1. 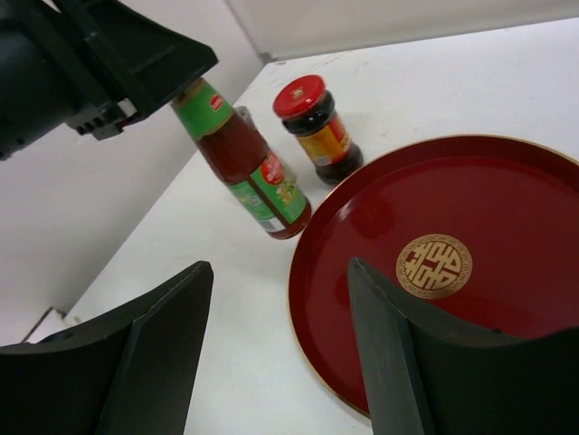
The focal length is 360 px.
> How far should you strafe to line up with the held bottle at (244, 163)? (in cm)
left: 3.1 centimeters
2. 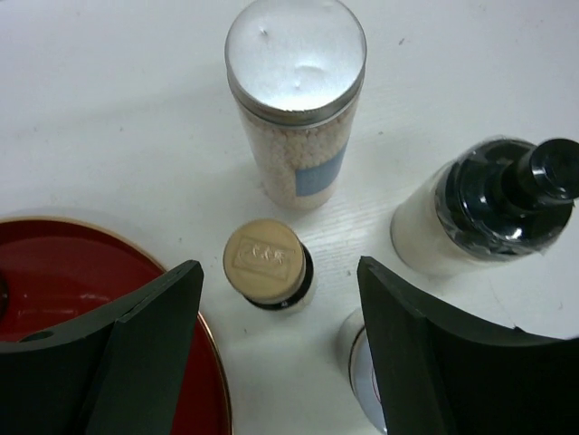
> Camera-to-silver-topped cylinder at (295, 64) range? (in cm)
around 14.1 centimeters
